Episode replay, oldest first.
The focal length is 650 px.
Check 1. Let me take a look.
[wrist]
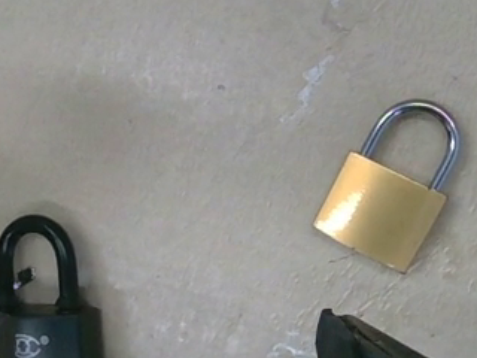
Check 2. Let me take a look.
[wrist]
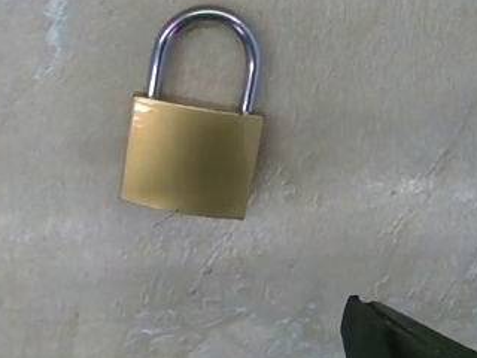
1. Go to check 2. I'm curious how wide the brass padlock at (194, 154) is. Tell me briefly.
The brass padlock at (194, 154) is roughly 3.5 cm across.
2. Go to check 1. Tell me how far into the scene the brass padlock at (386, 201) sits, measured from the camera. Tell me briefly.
The camera is separated from the brass padlock at (386, 201) by 22.2 cm.
